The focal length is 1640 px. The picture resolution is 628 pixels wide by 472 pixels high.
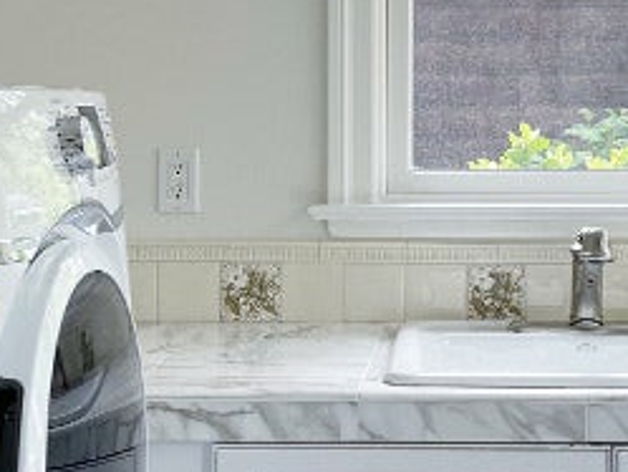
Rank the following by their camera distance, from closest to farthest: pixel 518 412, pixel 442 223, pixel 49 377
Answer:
pixel 49 377
pixel 518 412
pixel 442 223

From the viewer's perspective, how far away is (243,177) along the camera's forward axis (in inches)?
105

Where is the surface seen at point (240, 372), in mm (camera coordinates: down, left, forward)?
(175, 93, 2125)

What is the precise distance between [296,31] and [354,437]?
911 millimetres

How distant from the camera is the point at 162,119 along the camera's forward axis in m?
2.68

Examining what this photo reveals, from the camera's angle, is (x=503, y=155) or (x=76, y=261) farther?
(x=503, y=155)

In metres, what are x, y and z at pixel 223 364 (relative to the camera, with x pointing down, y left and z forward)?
(0.17, 0.12, 2.20)

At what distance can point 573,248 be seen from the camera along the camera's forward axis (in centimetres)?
248

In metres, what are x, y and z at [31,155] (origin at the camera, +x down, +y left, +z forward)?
(-0.07, 0.24, 1.44)

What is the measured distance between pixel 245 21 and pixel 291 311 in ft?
1.54

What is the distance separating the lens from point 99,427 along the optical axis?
1625 mm

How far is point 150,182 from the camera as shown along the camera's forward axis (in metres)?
2.68

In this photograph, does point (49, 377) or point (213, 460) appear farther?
point (213, 460)

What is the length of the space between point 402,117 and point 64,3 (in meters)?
0.57

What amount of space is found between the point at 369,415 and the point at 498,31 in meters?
0.96

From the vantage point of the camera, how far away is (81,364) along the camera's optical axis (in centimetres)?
154

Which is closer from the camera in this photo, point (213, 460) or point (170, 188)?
point (213, 460)

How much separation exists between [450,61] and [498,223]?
0.93 ft

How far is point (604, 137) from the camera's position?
267cm

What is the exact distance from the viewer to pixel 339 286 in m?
2.66

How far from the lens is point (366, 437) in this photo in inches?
76.6

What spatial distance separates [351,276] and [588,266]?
1.32 feet

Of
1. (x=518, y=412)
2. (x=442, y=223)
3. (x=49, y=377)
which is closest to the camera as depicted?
(x=49, y=377)
